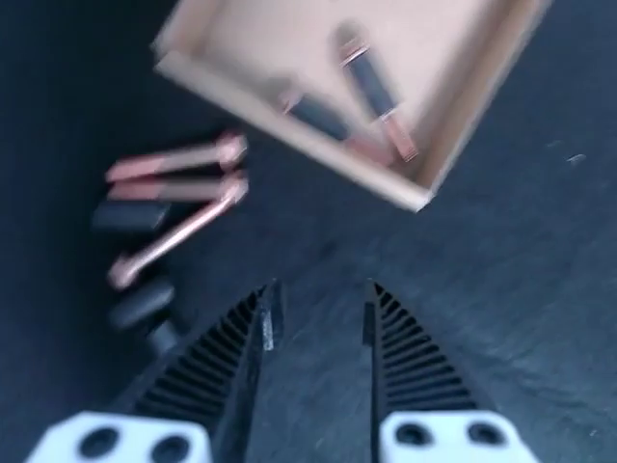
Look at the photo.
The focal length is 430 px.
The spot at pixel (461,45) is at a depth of 0.258 m.
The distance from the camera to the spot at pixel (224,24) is 0.246 m.
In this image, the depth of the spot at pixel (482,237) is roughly 0.273 m.
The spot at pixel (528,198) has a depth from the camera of 0.272 m.
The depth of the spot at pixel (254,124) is 0.255 m.
